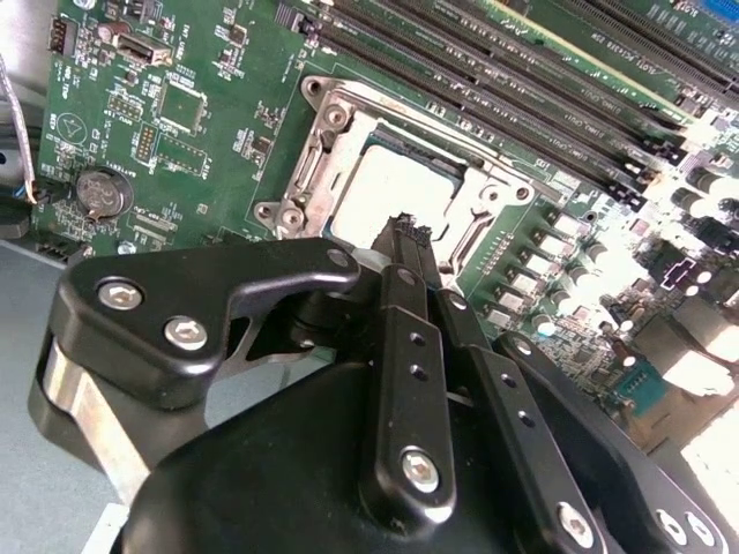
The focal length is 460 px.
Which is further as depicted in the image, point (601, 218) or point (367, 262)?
point (601, 218)

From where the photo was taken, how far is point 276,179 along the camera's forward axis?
192 millimetres

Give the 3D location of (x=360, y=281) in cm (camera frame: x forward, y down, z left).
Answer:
(11.9, 0.2, 0.2)

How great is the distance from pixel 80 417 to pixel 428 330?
0.066 meters

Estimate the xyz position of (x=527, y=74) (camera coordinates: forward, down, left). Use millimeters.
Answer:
(165, -73, -58)

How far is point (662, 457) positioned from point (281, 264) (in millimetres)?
209

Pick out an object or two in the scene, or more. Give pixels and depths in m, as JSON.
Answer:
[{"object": "thin silvery metal cpu cover", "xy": [346, 121], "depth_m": 0.174}]

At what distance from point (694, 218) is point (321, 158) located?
0.159 metres

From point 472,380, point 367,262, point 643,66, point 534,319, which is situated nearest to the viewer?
point 472,380

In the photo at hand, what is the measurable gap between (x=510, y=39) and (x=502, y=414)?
0.447 ft

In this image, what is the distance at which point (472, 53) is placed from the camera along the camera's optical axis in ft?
0.534

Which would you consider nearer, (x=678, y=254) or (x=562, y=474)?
(x=562, y=474)

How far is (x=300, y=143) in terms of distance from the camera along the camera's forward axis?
18.5 cm

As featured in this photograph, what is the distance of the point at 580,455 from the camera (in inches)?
3.77

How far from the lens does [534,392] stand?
10.6 centimetres

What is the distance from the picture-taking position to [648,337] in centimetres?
21.3

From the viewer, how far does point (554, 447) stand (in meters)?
0.080

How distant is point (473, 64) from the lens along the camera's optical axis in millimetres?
164
